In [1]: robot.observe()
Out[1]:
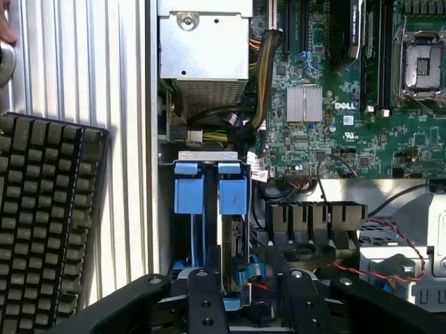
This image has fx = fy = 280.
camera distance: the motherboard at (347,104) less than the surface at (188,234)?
No.
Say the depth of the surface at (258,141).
29.2 cm.
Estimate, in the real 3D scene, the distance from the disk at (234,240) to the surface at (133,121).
22.7 cm.
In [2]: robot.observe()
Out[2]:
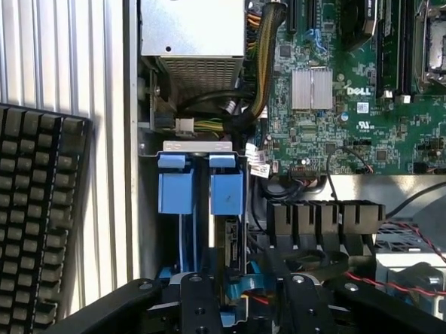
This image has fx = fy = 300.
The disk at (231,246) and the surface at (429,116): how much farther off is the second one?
13.4 cm.
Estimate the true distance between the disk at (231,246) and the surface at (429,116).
28.7 cm.
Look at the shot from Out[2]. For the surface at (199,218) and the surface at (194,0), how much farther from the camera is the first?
5.4 cm.
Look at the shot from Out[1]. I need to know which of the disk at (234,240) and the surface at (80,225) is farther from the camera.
The surface at (80,225).
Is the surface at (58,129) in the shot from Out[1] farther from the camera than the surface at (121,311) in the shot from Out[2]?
Yes.
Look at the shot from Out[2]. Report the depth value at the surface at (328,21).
32.6 cm.
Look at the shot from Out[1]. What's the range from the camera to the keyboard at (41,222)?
33.2 cm.
